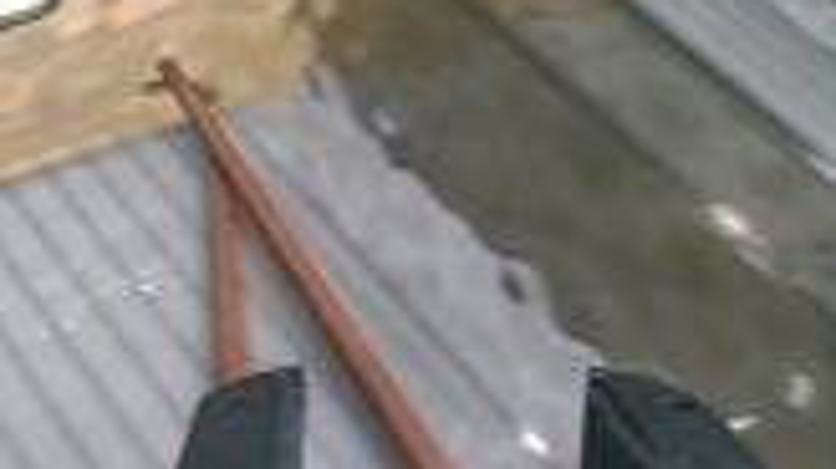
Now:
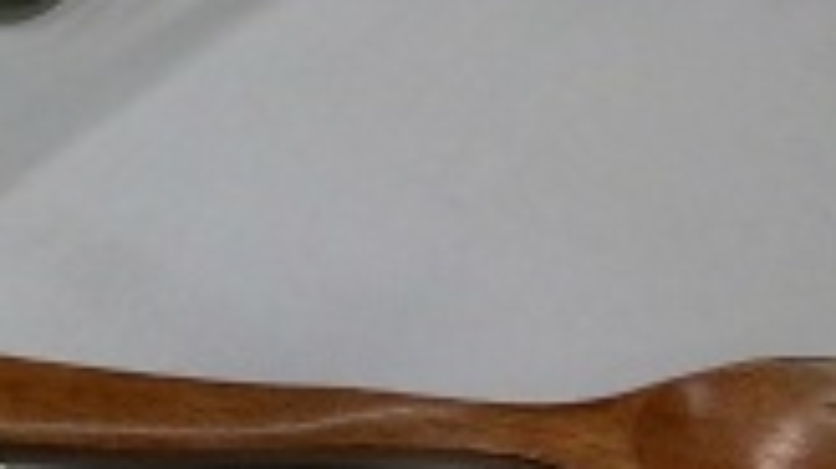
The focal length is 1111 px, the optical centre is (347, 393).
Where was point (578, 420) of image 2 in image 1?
out of view
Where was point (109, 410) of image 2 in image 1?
out of view
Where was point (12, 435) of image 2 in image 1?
out of view
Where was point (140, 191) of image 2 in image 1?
out of view
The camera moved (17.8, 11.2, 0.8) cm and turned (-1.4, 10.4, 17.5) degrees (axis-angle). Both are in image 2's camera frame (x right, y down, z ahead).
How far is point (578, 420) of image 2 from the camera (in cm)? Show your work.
In image 1: out of view, so can't triangulate
Estimated depth: about 15.4 cm
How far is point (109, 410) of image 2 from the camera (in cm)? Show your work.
In image 1: out of view, so can't triangulate
Estimated depth: about 15.2 cm
